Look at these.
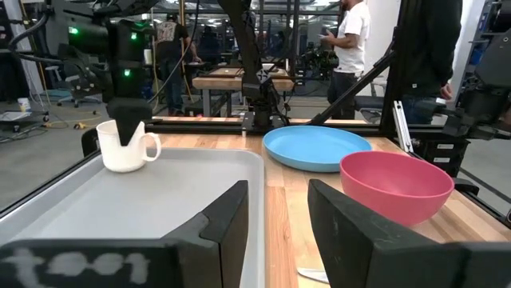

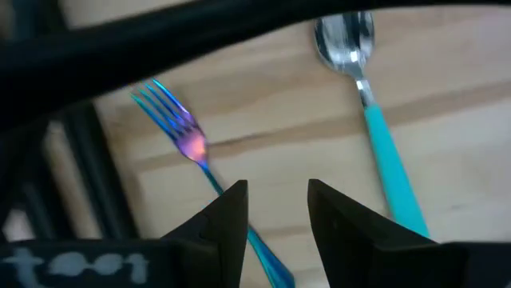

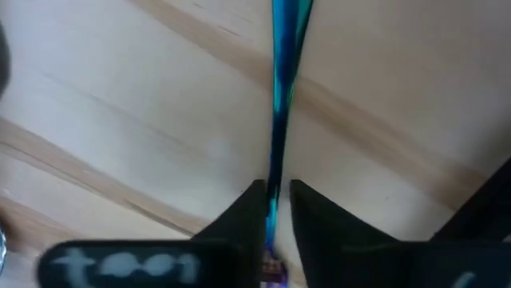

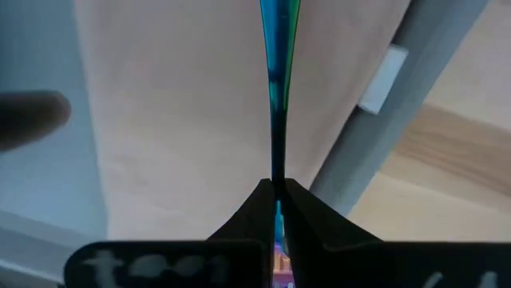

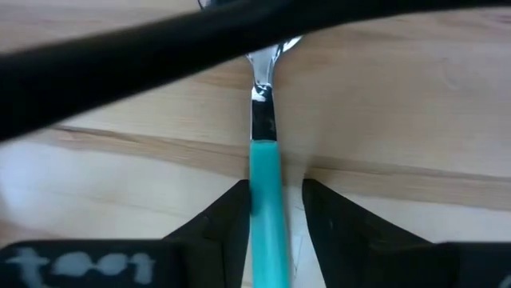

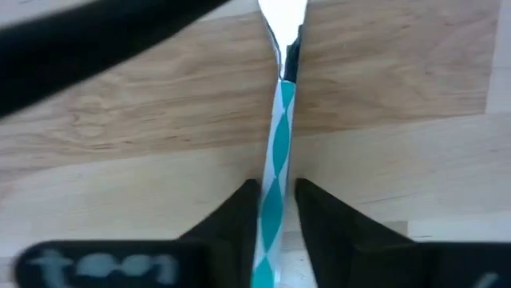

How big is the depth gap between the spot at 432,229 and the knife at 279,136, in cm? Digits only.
2.9
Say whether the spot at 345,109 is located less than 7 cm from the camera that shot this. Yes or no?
No.
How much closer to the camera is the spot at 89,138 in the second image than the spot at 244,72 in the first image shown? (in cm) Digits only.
47.0
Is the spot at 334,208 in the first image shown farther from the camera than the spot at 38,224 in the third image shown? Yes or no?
No.
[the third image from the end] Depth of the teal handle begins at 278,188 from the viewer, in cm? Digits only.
9.8
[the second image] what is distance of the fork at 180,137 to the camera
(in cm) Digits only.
21.5
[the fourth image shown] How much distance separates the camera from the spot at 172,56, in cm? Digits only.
13.3
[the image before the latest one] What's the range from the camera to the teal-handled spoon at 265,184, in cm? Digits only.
10.9
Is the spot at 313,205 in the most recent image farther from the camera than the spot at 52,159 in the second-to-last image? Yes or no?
No.
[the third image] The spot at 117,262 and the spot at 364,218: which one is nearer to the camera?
spot at 117,262
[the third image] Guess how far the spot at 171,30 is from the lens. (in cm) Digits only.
11.0
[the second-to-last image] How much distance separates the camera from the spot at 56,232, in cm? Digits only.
16.1
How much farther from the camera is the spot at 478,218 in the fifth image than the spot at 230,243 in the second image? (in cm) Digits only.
4.8
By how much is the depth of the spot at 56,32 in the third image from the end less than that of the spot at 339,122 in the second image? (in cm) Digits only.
7.8
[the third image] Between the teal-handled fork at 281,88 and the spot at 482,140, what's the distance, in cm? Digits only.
9.4
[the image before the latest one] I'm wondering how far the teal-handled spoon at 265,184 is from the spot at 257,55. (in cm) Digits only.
5.1
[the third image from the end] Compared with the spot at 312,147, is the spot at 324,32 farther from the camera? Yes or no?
No.
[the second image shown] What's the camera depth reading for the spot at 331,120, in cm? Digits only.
21.0
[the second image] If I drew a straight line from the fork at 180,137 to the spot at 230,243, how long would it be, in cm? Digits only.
16.1
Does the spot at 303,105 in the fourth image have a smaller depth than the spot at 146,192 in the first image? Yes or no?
Yes.
